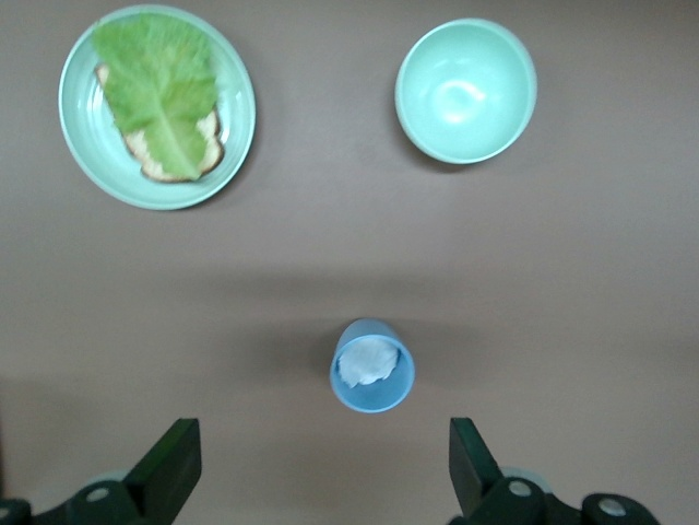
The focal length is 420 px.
Q1. Along the viewing direction, how far away is pixel (x=493, y=337)? I need it in centimetres.
A1. 50.5 centimetres

Q2. Tell me how far it is between pixel (x=653, y=104) and pixel (x=372, y=357). I need it in centimetres.
A2. 41.9 centimetres

Q3. depth from camera for pixel (x=400, y=287)
I need it in centimetres.
A3. 49.2 centimetres

Q4. What's the depth of pixel (x=199, y=283) in this frame? I need it in centimetres.
A4. 48.5 centimetres

Q5. Depth reading at pixel (x=372, y=357)? I need it in centimetres.
A5. 46.1 centimetres

Q6. Let me know the depth of pixel (x=395, y=459). I need it in centimetres.
A6. 52.7 centimetres

